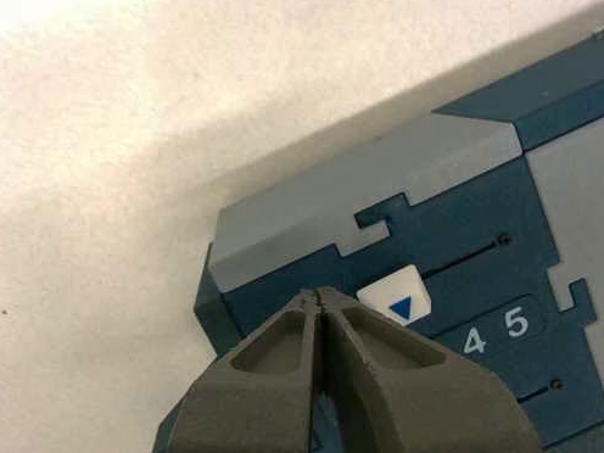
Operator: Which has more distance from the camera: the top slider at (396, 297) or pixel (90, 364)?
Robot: pixel (90, 364)
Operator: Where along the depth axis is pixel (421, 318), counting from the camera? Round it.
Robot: ~0.17 m
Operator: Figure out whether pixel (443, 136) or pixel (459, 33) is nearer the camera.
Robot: pixel (443, 136)
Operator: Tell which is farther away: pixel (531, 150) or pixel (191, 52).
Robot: pixel (191, 52)
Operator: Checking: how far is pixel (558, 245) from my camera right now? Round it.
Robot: ~0.17 m
